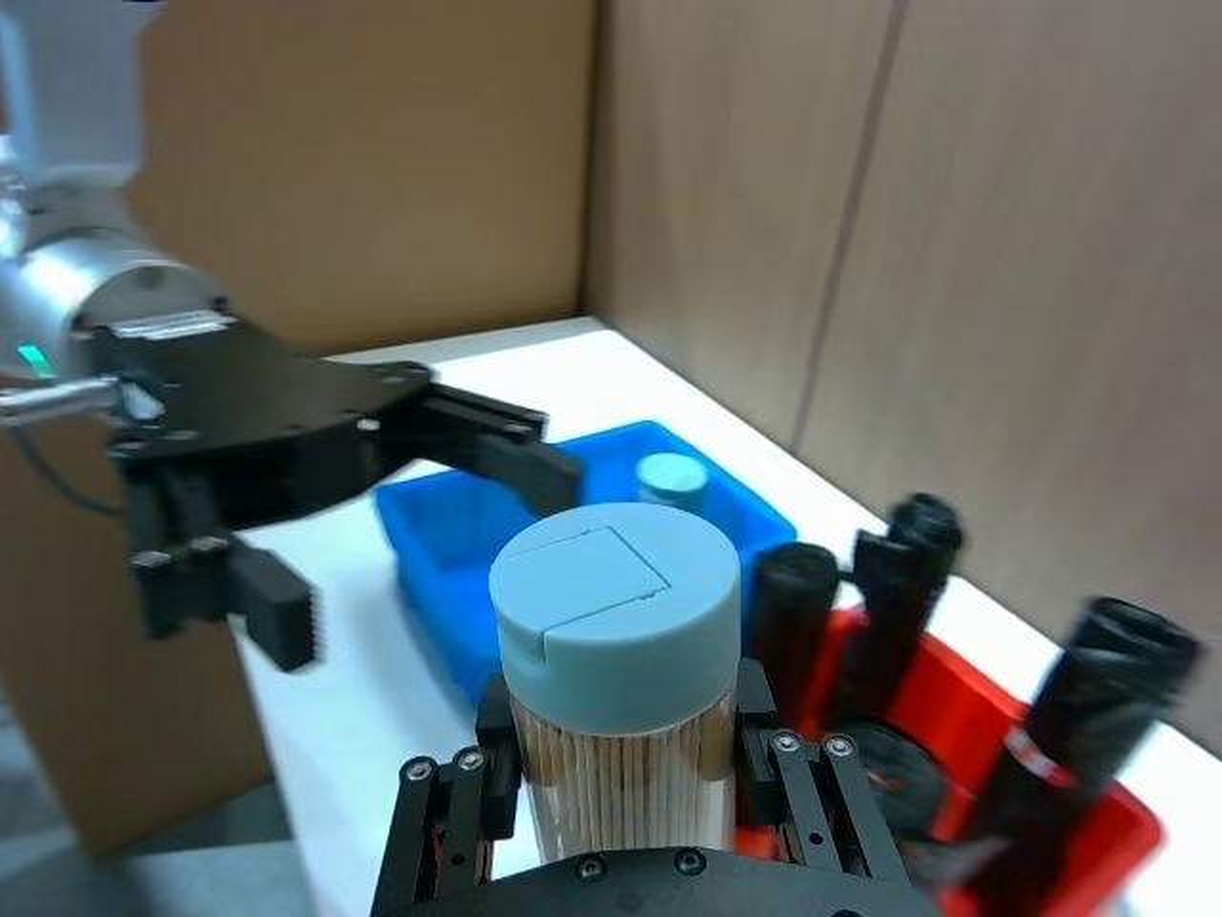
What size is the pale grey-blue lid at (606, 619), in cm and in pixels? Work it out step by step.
Physical span ~ 4.2 cm
Endpoints: (499, 626), (739, 612)
Span in the image = sqrt((739 - 499)**2 + (626 - 612)**2) = 240 px
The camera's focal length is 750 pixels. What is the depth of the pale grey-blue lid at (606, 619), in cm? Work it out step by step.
Distance = focal length * physical span / span in the image = 750 * 4.2 / 240 = 13.1 cm
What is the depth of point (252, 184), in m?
0.695
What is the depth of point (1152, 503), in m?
0.460
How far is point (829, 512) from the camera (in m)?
0.650
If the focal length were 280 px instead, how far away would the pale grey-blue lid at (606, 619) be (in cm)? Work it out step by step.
Distance = focal length * physical span / span in the image = 280 * 4.2 / 240 = 4.9 cm
